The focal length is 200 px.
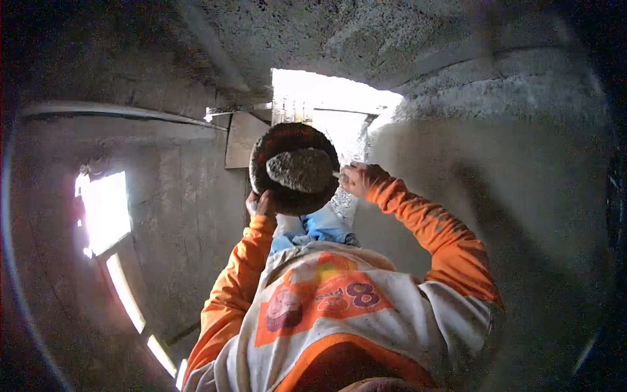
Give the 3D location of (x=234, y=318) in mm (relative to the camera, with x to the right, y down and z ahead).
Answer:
(-136, 195, 274)

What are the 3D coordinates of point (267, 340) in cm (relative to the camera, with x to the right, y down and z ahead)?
(-5.7, 16.1, 18.8)

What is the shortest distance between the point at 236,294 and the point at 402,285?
294 millimetres

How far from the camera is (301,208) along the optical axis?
1.636 feet

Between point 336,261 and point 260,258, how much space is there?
0.161 meters

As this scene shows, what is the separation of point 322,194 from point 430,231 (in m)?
0.266

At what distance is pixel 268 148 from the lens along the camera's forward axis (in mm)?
486

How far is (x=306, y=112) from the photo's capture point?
1.143 m

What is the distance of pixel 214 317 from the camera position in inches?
10.63

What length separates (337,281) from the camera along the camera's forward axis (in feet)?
0.958

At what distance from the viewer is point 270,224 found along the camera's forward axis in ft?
1.462

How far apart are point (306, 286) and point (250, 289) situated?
153 mm

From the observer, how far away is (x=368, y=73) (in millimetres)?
700

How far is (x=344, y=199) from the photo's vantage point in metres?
1.833

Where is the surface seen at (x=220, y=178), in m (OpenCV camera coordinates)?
(-0.774, -0.183, 1.482)

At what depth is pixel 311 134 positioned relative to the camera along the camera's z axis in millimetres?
531

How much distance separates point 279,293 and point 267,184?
11.24 inches
